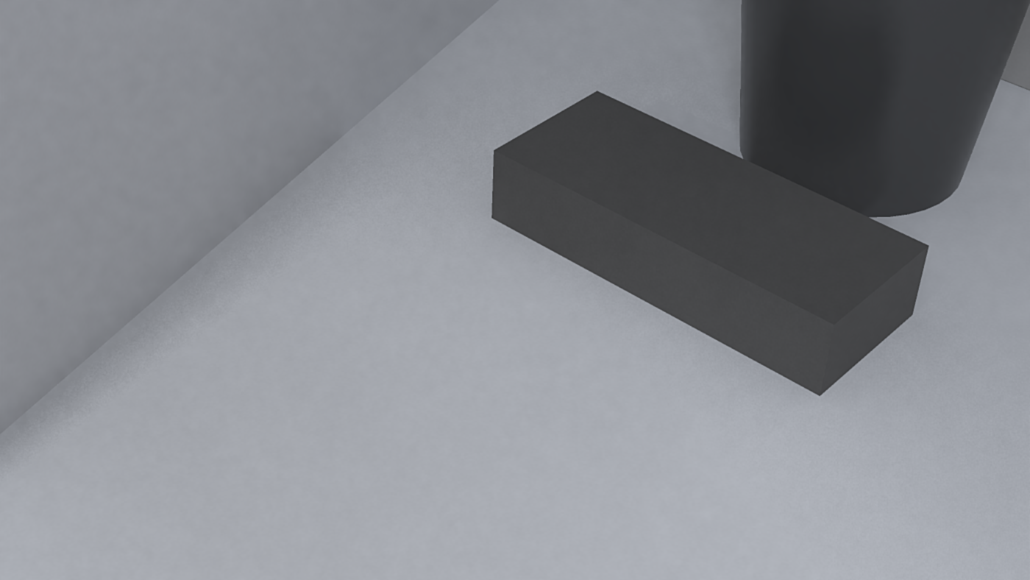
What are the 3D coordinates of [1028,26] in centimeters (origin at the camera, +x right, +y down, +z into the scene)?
(13.9, -7.1, 43.1)

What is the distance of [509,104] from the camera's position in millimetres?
426

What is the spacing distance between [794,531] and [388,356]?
94mm

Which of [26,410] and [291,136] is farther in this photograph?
[291,136]

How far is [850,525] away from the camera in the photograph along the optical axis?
306 millimetres

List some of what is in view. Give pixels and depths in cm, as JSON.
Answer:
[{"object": "block", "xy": [709, 238], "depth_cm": 34.7}]

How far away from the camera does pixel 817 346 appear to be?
330 mm

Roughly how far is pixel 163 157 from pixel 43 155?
3.9 centimetres

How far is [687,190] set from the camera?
1.185ft

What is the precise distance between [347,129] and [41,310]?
0.116 m

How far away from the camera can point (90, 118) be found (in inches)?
12.35

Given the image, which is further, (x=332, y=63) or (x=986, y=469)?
(x=332, y=63)

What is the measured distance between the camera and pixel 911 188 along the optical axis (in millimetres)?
384

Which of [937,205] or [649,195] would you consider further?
[937,205]

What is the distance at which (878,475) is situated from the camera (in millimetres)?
318

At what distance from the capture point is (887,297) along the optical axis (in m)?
0.342

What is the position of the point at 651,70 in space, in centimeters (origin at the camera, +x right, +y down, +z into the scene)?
(3.8, -6.1, 44.3)
